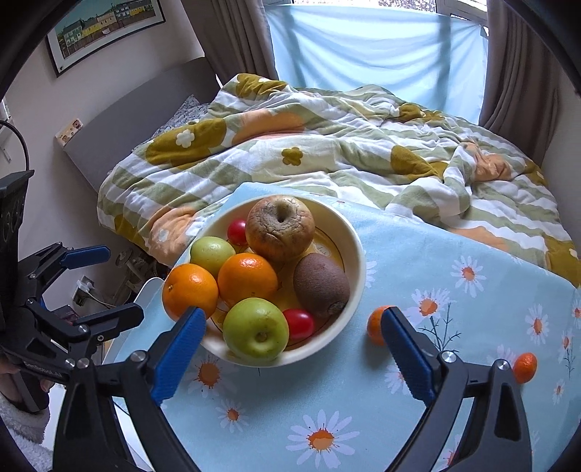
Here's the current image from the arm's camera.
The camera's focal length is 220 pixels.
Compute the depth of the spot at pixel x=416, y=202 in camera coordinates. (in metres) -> 0.403
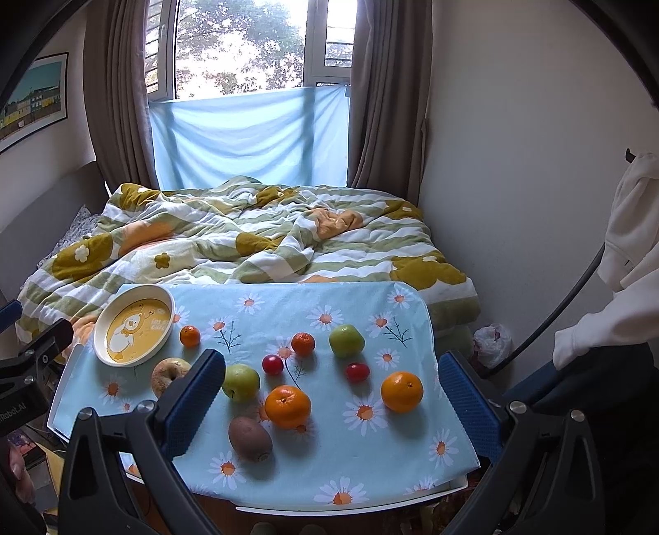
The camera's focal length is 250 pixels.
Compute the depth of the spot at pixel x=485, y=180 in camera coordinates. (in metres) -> 0.780
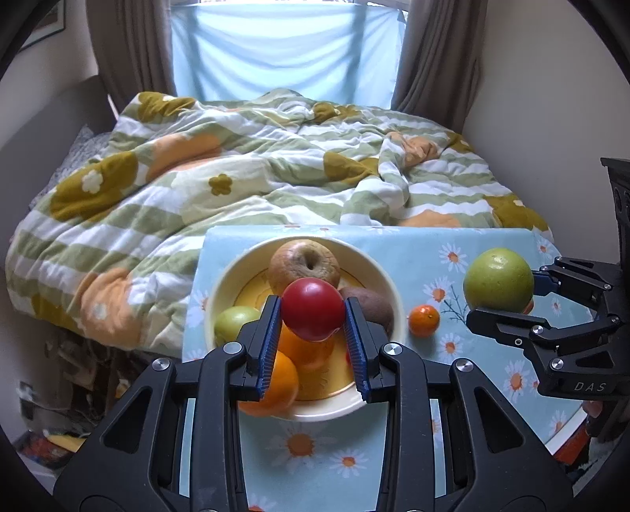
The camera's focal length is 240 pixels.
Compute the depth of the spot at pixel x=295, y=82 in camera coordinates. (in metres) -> 1.186
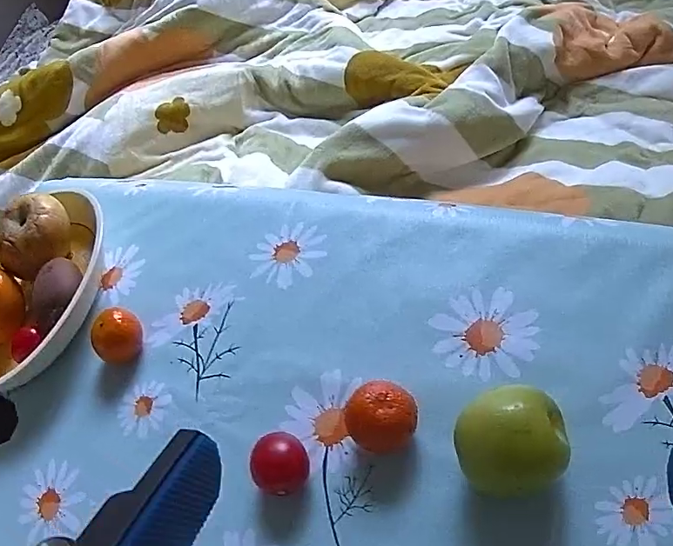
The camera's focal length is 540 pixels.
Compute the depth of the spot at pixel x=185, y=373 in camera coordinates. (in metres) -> 0.329
